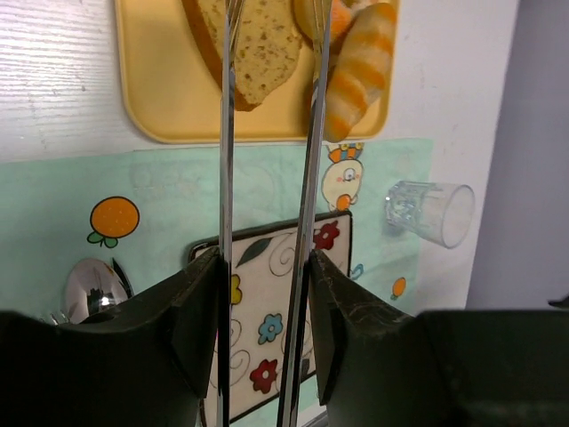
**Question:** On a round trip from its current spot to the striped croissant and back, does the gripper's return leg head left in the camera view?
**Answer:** yes

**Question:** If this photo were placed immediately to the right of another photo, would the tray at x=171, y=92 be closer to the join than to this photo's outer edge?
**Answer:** yes

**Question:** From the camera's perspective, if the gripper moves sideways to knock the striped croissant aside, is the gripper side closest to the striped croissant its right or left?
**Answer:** right

